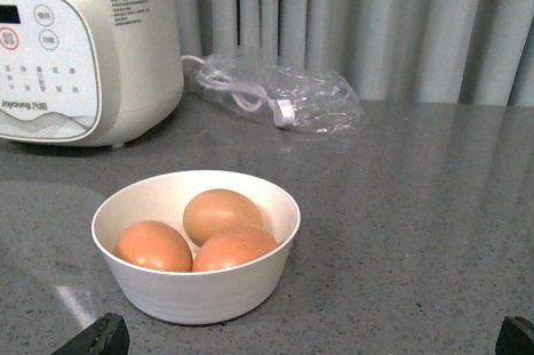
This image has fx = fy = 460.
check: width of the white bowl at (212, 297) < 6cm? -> no
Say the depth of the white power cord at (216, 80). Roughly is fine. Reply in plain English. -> In this image, the depth of the white power cord at (216, 80) is roughly 63cm.
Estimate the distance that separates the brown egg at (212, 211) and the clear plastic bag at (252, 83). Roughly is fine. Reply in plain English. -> The actual distance between the brown egg at (212, 211) and the clear plastic bag at (252, 83) is close to 33cm.
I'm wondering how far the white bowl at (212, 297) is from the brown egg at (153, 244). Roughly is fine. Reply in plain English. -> The direct distance between the brown egg at (153, 244) and the white bowl at (212, 297) works out to 5cm.
